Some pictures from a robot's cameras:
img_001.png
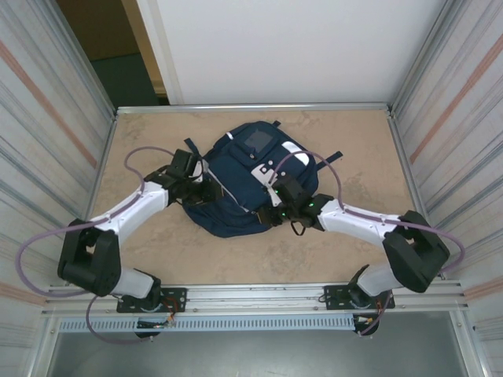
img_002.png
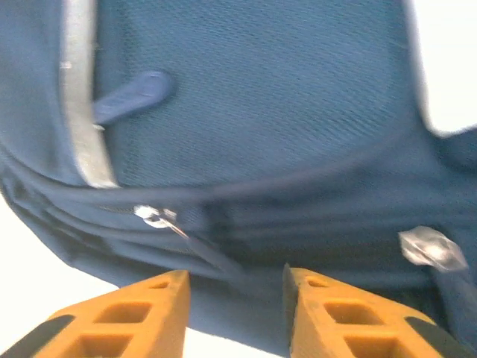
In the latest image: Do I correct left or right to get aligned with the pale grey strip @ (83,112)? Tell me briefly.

Confirmed: left.

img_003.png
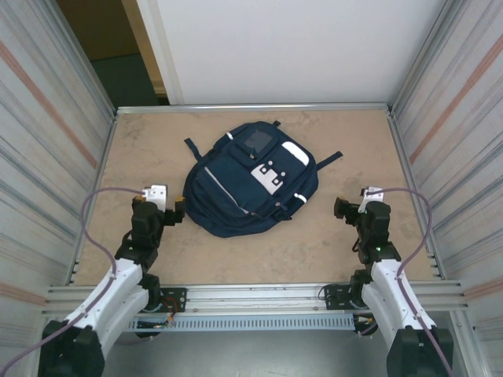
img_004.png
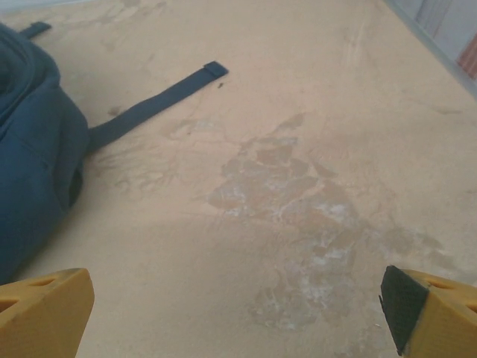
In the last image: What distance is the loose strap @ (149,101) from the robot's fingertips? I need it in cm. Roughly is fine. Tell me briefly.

About 24cm straight-line.

